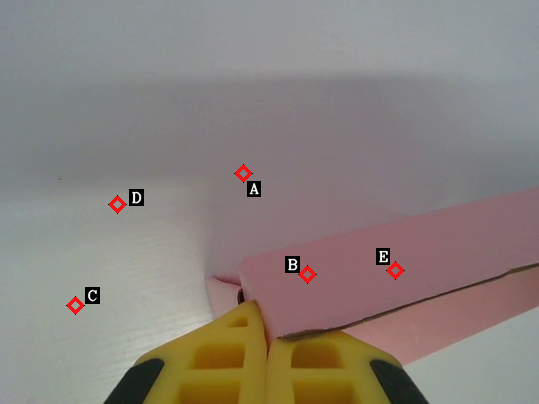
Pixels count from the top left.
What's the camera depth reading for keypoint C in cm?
17.1

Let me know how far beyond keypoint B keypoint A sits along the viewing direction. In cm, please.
10.9

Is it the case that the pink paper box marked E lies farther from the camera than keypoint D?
No

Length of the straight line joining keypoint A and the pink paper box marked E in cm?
12.3

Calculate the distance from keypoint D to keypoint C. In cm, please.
5.7

